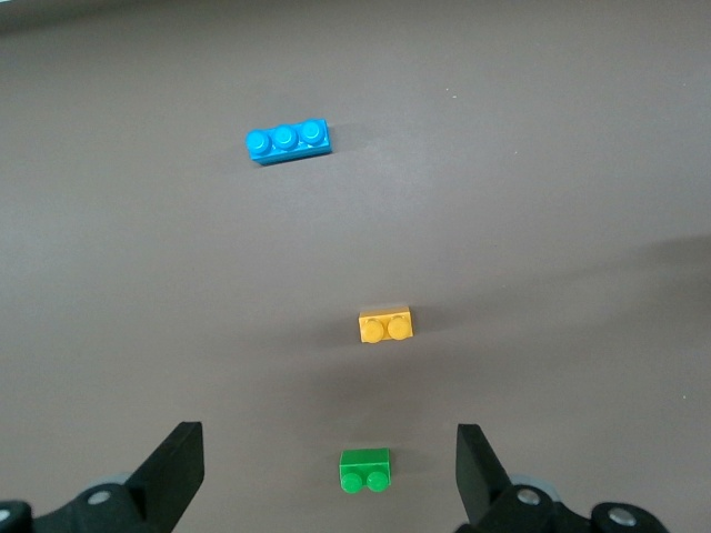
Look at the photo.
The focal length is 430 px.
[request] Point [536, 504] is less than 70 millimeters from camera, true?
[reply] No.
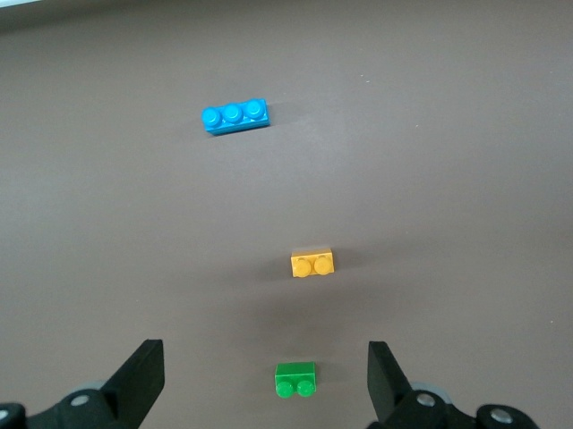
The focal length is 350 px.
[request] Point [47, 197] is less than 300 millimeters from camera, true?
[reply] No.
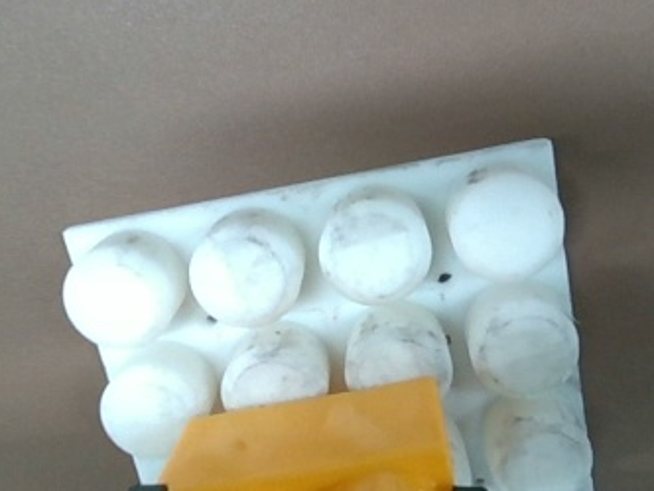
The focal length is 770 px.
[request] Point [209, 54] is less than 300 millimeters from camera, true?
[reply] Yes.
